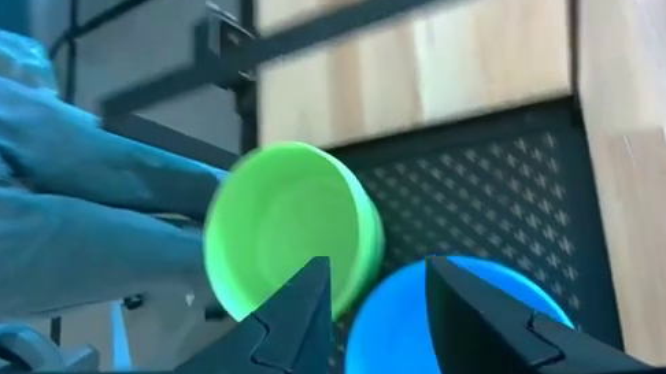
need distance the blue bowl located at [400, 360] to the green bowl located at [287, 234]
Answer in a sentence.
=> distance from the blue bowl located at [400, 360] to the green bowl located at [287, 234] is roughly 0.122 meters
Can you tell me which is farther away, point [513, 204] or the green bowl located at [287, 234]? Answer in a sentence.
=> Of point [513, 204] and the green bowl located at [287, 234], the more distant from the viewpoint is the green bowl located at [287, 234].
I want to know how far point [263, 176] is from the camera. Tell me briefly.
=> The camera is separated from point [263, 176] by 0.312 meters.
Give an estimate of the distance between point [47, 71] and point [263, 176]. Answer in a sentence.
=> The segment joining point [47, 71] and point [263, 176] has a length of 2.313 meters.
